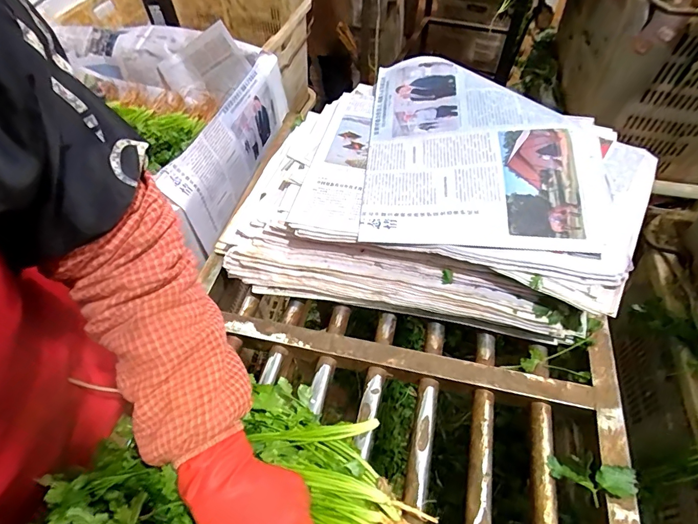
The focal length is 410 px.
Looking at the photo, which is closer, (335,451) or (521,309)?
(335,451)

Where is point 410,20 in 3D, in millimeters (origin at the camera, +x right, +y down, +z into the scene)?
(301, -1180, 1993)

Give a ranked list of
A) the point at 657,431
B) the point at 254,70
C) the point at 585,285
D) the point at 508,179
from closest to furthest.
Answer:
1. the point at 585,285
2. the point at 508,179
3. the point at 657,431
4. the point at 254,70

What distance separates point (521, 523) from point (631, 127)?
82.9 centimetres

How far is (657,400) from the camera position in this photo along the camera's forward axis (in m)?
0.577

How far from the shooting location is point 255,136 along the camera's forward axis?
0.749 metres

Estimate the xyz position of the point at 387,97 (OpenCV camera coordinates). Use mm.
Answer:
(57, -244, 607)

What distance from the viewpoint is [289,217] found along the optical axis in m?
0.490

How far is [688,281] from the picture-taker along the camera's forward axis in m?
0.549

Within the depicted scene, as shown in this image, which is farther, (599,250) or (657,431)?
(657,431)

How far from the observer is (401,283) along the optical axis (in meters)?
0.467

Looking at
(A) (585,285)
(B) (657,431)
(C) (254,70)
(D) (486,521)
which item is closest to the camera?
(D) (486,521)

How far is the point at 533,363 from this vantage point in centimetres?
44.6

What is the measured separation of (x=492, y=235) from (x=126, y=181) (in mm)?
348

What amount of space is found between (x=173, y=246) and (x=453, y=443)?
3.184ft

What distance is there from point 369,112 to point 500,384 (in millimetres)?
408

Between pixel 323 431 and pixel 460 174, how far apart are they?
1.058 feet

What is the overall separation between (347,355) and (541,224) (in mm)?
254

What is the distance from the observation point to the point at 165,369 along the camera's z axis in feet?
1.027

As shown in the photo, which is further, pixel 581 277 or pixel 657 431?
pixel 657 431

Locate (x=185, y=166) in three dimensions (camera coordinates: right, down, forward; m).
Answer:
(-0.235, -0.138, 0.585)

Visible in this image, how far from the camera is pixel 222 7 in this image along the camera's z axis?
146.6 centimetres

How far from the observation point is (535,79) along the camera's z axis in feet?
3.168
